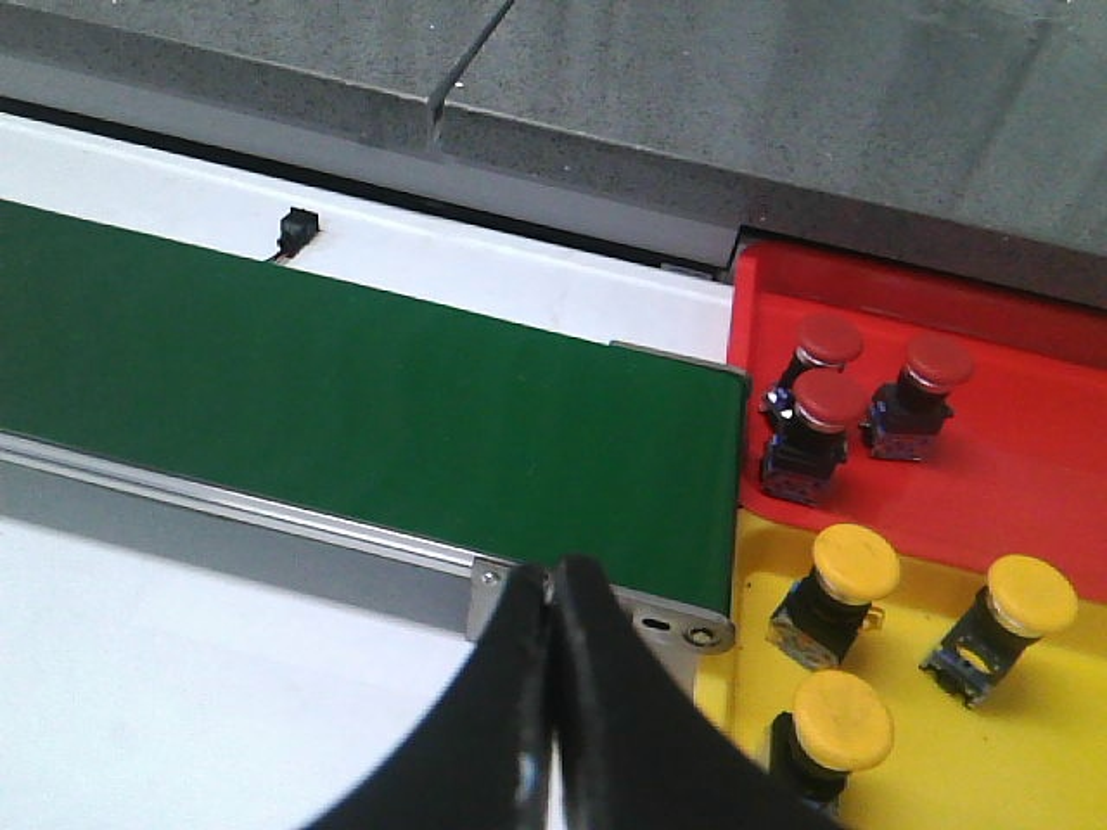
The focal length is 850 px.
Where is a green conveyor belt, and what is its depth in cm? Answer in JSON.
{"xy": [282, 384], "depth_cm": 41.3}
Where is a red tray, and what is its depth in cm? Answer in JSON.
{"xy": [1012, 483], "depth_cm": 51.5}
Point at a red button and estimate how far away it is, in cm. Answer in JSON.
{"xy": [827, 336], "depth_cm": 47.3}
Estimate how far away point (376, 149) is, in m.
0.619
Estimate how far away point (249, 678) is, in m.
0.383
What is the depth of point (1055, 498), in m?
0.510
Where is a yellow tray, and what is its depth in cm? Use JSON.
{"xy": [1016, 761], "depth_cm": 39.3}
